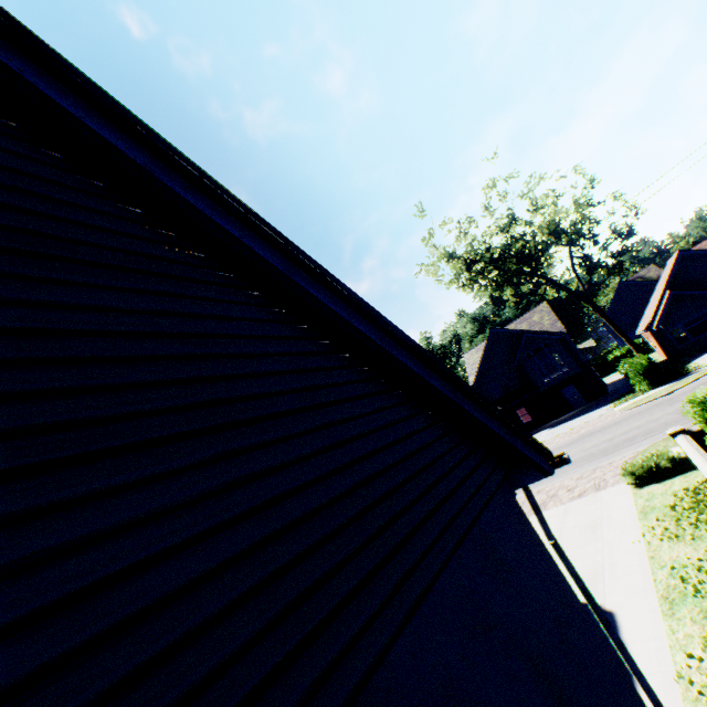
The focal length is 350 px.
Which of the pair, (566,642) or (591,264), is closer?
(566,642)

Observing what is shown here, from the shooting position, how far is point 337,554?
2.04 m

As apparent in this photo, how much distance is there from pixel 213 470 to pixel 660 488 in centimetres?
1333

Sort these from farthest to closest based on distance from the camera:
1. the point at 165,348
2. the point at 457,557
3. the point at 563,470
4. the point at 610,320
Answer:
the point at 610,320 → the point at 563,470 → the point at 457,557 → the point at 165,348

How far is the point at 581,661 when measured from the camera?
10.6 ft

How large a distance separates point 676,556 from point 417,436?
7.84 meters

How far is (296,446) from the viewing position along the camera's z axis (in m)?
2.29

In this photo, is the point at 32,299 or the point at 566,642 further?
the point at 566,642

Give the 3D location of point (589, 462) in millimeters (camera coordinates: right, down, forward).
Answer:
(10842, 5002, 16250)

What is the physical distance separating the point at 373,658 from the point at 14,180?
10.6 ft

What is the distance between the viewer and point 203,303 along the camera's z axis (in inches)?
96.1

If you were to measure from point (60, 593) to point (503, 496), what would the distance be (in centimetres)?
403

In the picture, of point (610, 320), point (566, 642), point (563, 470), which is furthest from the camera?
point (610, 320)

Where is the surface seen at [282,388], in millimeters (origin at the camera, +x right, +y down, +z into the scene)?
(-505, 247, 2508)

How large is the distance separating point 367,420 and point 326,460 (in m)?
0.70

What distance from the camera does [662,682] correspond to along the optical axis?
194 inches

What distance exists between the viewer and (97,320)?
1827mm

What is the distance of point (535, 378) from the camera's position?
35688 millimetres

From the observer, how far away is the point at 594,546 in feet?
30.2

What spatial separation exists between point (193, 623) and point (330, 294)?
2.25 metres

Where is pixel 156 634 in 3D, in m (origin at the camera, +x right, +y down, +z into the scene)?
(-0.72, 1.03, 1.30)

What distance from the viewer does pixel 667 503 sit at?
9.36 metres
